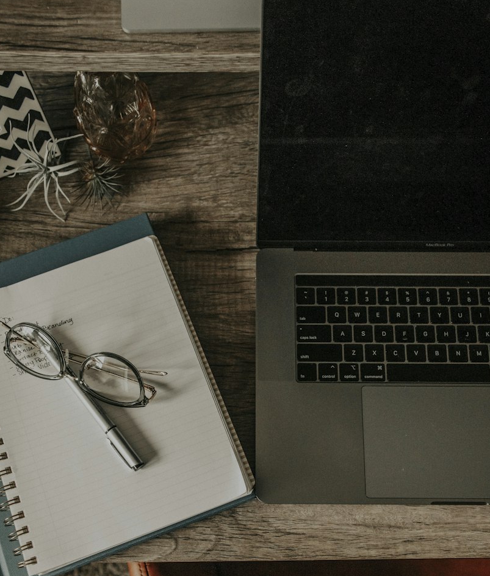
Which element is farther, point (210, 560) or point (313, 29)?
point (210, 560)

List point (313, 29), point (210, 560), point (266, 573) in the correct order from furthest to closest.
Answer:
point (266, 573)
point (210, 560)
point (313, 29)

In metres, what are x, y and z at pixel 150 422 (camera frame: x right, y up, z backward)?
(-0.11, -0.15, -0.69)

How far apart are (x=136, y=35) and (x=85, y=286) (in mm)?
286

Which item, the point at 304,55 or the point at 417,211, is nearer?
the point at 304,55

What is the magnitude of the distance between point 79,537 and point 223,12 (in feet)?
1.85

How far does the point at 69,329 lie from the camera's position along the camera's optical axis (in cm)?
72

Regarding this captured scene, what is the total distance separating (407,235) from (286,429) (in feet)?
0.88

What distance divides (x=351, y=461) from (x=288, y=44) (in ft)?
1.47

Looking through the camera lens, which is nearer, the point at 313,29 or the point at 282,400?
the point at 313,29

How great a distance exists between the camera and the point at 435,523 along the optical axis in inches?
27.8

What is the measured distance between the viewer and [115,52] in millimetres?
611

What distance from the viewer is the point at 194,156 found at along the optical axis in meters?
0.84

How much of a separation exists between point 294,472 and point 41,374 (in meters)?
0.31

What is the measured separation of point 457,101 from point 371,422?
0.36m

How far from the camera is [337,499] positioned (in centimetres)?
69

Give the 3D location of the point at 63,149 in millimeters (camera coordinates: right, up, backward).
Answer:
(-247, 188, -848)

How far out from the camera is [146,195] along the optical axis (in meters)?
0.82

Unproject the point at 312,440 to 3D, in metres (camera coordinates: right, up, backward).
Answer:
(0.08, -0.17, -0.71)

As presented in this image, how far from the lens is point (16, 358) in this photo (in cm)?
71

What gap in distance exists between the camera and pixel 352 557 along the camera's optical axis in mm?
697

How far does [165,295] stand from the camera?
2.40 ft

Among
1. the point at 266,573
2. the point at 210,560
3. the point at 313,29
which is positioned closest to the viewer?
the point at 313,29
